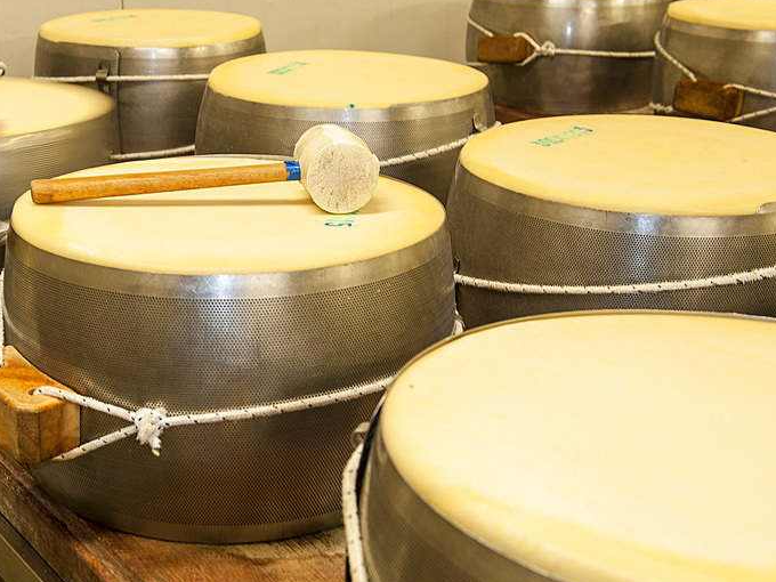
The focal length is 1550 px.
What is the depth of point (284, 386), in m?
1.35
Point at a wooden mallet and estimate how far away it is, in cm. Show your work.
Location: (312, 164)
Edges: (31, 192), (377, 164)
Apparent size = √((377 − 31)² + (192 − 164)²) = 347 px
True size ≈ 33.8 cm
Distance = focal length × true size / apparent size = 1550 × 33.8 / 347 = 151.0 cm
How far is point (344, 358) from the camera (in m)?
1.36
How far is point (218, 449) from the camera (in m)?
1.37
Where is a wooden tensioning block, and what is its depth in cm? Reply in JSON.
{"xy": [19, 409], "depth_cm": 136.8}
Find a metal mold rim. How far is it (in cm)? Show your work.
Location: (227, 281)
Edges: (5, 281), (446, 247)
Apparent size = √((446 − 5)² + (281 − 247)²) = 442 px
True size ≈ 38.4 cm
Distance = focal length × true size / apparent size = 1550 × 38.4 / 442 = 134.7 cm
